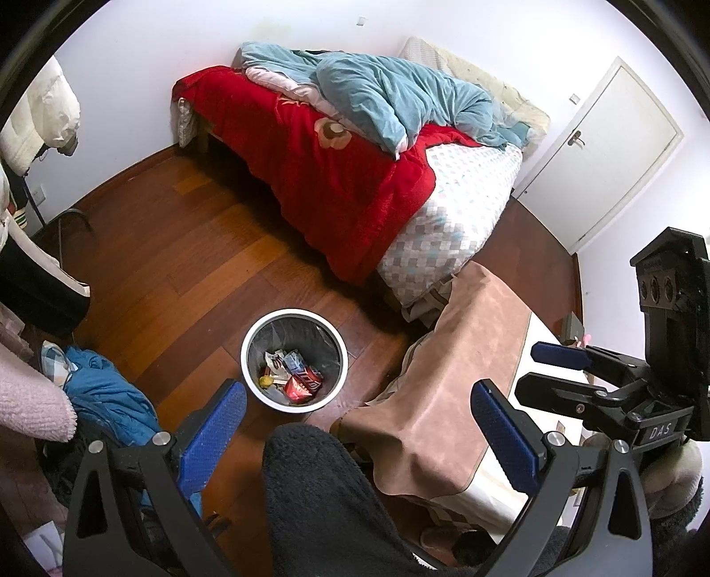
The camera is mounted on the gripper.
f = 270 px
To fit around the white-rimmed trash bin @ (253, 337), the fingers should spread 10.1 inches.
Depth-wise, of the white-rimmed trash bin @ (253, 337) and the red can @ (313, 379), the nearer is the white-rimmed trash bin.
